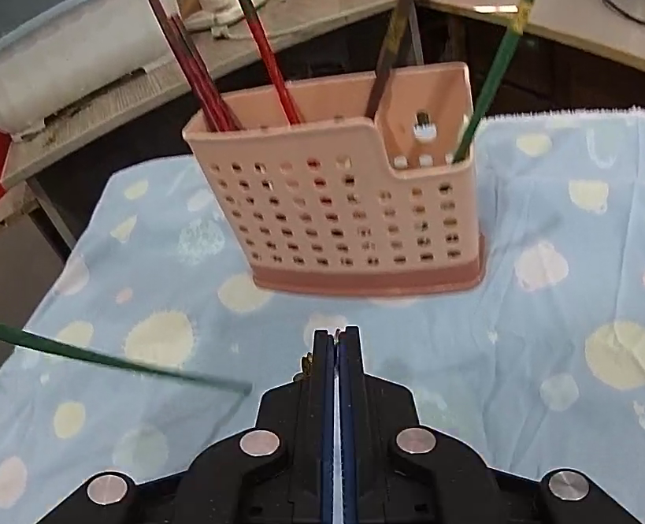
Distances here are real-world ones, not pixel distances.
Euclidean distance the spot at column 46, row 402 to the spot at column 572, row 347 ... 41 cm
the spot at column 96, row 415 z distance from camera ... 34 cm
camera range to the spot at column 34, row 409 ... 36 cm
